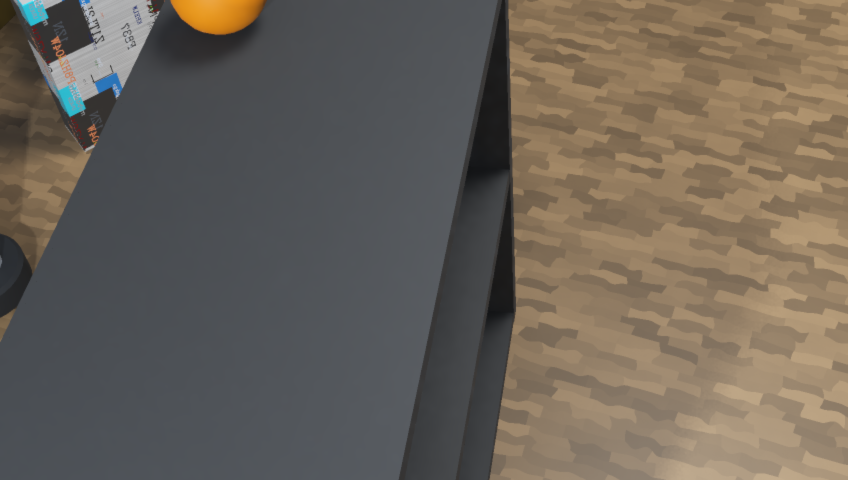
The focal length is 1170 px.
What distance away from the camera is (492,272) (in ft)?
2.913

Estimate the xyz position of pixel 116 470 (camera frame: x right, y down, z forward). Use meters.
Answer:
(-0.150, 0.112, 0.571)

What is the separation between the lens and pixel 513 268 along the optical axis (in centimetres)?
105.4

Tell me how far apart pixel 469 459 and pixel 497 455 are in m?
0.030

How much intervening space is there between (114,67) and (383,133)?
2.097 ft

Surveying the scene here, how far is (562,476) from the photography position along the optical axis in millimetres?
1003

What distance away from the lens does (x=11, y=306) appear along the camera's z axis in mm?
1156

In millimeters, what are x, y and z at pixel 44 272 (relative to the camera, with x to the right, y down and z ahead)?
(-213, 18, 655)

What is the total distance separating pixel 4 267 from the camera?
1.155 metres

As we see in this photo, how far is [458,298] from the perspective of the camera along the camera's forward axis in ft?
2.847

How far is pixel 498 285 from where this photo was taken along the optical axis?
3.507 ft

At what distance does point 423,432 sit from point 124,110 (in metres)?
0.290

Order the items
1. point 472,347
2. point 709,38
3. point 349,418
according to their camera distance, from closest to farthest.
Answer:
point 349,418 → point 472,347 → point 709,38

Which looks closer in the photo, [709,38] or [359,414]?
[359,414]

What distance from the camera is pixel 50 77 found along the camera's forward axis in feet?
4.033

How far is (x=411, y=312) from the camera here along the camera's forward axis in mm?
618

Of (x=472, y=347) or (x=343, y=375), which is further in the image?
(x=472, y=347)

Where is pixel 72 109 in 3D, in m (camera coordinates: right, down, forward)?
(-0.377, -0.140, 1.254)

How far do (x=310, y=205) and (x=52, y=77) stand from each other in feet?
2.131

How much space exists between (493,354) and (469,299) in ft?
0.704

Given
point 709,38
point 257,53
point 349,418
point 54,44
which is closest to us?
point 349,418

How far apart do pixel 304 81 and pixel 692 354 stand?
50.5 centimetres

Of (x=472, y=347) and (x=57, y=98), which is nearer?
(x=472, y=347)
